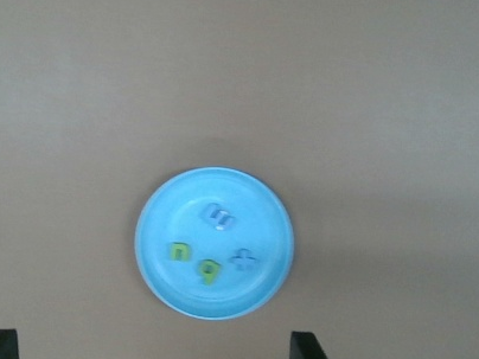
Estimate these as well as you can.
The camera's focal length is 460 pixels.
- Can you estimate how wide the blue plate actually is? Tell me briefly.
- Around 202 mm across.
- I want to know how far the blue plate is from the camera. Tell me briefly.
- Somewhere near 608 mm.
